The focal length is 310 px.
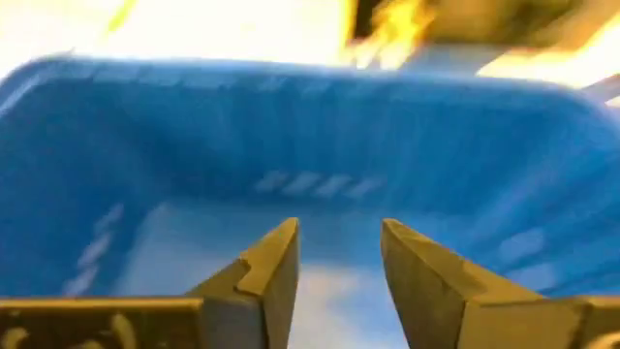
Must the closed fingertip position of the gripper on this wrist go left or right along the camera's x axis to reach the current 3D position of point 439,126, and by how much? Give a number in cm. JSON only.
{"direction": "right", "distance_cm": 9.3}

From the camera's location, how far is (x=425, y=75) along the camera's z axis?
0.737ft

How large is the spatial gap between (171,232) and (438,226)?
0.295 meters

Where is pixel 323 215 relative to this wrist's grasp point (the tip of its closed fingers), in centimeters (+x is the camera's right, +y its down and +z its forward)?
(0.2, 2.5, 24.9)

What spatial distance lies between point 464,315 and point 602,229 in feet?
0.762

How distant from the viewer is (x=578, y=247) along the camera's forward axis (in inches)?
8.96

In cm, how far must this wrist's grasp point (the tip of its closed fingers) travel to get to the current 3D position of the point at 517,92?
19.9

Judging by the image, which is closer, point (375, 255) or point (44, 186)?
point (44, 186)

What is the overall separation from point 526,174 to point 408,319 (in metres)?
0.249

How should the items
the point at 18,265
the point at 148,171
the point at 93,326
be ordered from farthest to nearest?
the point at 148,171 > the point at 18,265 > the point at 93,326

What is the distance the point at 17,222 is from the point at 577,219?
0.404m

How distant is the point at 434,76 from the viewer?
22.4cm

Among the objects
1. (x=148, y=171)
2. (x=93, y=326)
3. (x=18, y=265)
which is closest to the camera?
(x=93, y=326)

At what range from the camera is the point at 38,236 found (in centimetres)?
23.1

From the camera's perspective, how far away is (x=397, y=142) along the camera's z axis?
271 mm

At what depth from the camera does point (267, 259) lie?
7.4 centimetres

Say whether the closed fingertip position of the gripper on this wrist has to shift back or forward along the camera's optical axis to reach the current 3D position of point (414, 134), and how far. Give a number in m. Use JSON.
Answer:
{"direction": "forward", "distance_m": 0.153}

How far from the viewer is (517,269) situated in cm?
27.7

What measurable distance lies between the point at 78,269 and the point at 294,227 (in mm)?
262

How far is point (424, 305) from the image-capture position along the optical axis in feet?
0.242

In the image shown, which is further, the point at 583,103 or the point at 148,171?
the point at 148,171

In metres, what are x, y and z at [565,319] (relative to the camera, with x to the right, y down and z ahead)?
(0.031, 0.017, 0.038)

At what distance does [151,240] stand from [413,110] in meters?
0.296

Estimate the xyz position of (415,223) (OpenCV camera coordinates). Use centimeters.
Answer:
(11.4, 5.1, 34.8)

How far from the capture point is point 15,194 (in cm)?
21.7

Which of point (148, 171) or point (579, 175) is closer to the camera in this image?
point (579, 175)

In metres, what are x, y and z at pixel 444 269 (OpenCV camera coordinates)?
(0.029, 0.020, 0.069)
